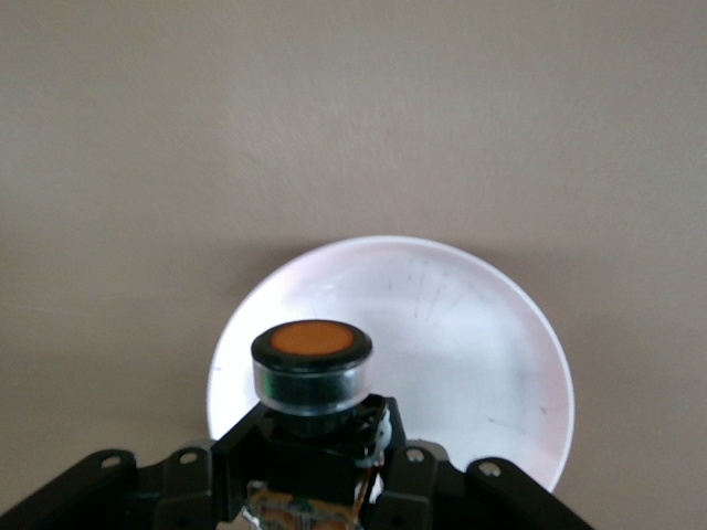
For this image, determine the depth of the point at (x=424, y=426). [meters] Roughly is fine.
0.23

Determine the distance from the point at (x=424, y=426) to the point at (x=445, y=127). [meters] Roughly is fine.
0.16

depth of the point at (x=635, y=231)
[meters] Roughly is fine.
0.21

